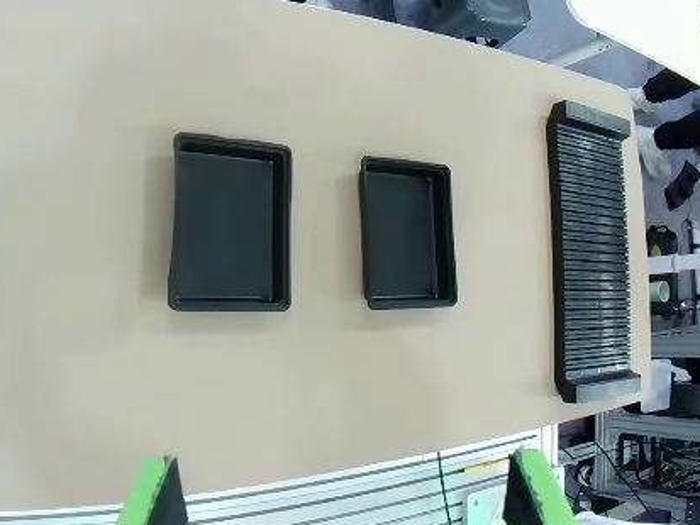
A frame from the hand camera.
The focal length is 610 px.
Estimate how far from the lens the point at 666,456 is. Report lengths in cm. roughly 210.3 centimetres
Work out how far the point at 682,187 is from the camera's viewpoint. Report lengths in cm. roughly 284.8 centimetres
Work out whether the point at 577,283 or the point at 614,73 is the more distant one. the point at 614,73
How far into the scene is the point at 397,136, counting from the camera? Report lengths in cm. roughly 80.4 centimetres
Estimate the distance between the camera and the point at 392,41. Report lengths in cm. roughly 81.3 centimetres
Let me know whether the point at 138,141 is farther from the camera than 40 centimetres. yes
